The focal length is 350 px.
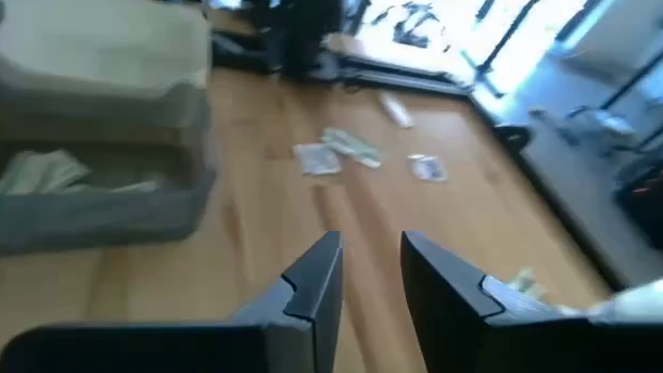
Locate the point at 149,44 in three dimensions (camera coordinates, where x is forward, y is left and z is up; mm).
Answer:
(442, 228, 177)

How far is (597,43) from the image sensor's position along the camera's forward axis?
12.643ft

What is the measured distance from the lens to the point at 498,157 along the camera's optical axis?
620 mm

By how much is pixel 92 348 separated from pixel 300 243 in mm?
337

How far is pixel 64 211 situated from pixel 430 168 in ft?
1.448

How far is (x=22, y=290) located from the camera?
26.4 centimetres

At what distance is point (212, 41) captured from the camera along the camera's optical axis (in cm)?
51.6

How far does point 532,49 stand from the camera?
4.051 meters

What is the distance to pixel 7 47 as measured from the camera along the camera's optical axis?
1.181 ft

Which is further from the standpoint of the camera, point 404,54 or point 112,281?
point 404,54

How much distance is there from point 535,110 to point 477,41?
993 mm

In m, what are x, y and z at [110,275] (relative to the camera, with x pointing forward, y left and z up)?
(0.290, 0.181, -0.073)

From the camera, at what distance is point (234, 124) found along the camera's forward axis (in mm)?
453

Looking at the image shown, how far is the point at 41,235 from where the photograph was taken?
26.8cm

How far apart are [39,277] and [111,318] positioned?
0.209 ft

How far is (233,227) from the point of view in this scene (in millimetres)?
357

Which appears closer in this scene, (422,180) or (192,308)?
(192,308)

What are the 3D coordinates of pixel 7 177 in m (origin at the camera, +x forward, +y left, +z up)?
(0.303, 0.275, 0.008)

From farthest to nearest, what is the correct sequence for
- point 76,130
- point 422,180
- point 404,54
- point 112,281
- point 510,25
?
point 510,25
point 404,54
point 422,180
point 76,130
point 112,281

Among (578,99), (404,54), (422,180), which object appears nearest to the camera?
(422,180)

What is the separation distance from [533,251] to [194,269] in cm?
44.2

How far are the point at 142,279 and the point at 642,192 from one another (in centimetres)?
322.3

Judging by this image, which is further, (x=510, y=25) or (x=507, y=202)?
(x=510, y=25)
